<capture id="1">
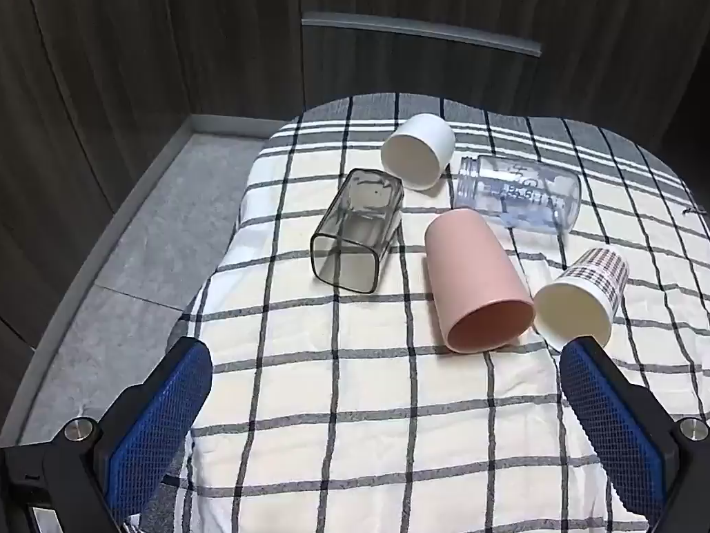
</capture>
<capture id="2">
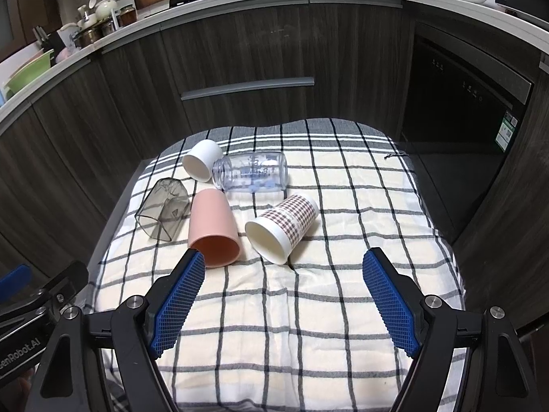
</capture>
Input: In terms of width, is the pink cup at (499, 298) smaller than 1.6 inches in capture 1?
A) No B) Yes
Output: A
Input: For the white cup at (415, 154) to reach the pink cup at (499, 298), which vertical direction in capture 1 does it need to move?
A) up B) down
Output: B
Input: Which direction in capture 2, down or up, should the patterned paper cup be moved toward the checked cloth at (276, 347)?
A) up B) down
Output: B
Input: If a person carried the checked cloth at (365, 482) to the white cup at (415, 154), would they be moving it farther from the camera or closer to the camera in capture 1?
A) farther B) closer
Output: A
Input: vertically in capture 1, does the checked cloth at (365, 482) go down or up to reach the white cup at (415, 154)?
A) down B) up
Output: B
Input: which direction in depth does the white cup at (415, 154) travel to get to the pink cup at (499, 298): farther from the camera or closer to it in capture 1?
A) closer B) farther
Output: A
